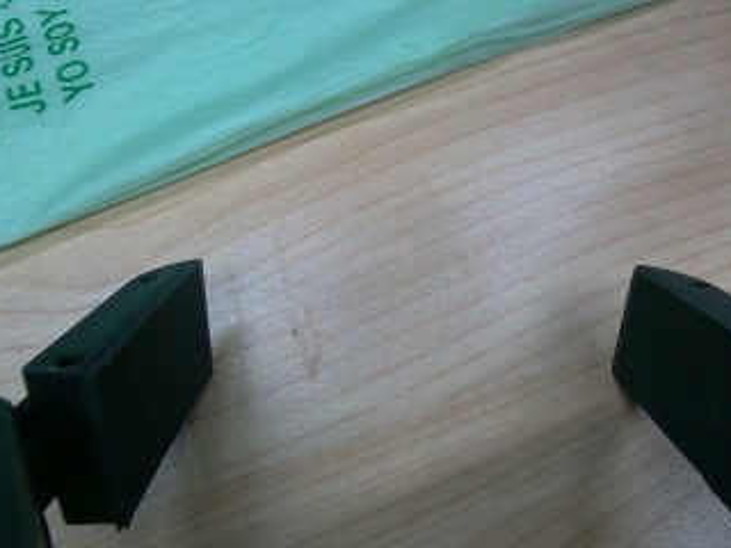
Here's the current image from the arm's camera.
Query: I want to know how far the spot at pixel column 101, row 359 is from the camera. Use centimetres. Just the number.
Result: 6.1
Query: Camera-to-spot at pixel column 695, row 256 range (centimetres)? Just the number.
Result: 11.2
Query: camera to the spot at pixel column 400, row 215 distance pls
Use centimetres. Just the number.
Result: 11.7
